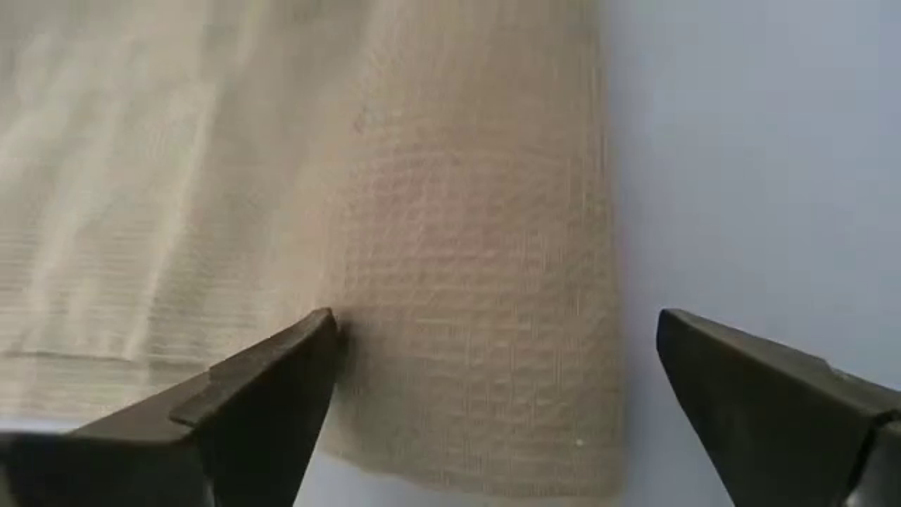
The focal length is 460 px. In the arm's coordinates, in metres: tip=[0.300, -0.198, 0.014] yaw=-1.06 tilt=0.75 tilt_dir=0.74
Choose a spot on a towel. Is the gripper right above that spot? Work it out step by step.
Towel: pixel (479, 282)
Going straight down, the gripper lands at: (496, 338)
Error right in the picture ≈ -0.003 m
Error up in the picture ≈ 0.012 m
Picture right, in the arm's axes = (cos(yaw), sin(yaw)) = (cos(-1.06), sin(-1.06)) = (0.489, -0.872)
Picture up, in the arm's axes = (-sin(yaw), cos(yaw)) = (0.872, 0.489)
Move = error right × picture right + error up × picture up = -0.003 × (0.489, -0.872) + 0.012 × (0.872, 0.489) = (0.009, 0.008) m
New position = tip + move = (0.300, -0.198) + (0.009, 0.008) = (0.309, -0.190) m
Distance to move = √(0.009² + 0.008²) = 0.012 m
Lined up (within 0.02 m)? 0.012 < 0.02, so yes
